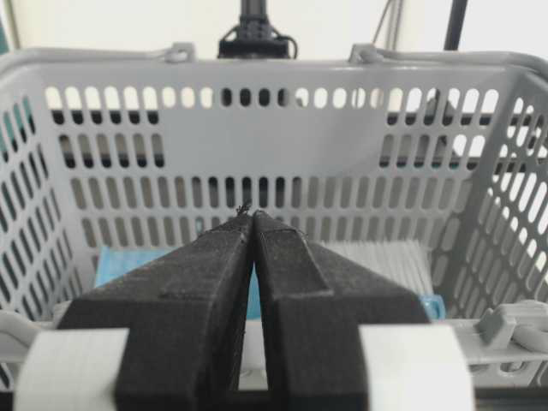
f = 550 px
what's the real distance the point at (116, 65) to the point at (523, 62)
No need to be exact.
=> 33cm
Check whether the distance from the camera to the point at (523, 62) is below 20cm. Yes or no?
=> No
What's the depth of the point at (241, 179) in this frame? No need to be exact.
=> The point at (241, 179) sits about 52cm away.
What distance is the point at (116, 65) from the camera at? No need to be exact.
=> Around 44cm.
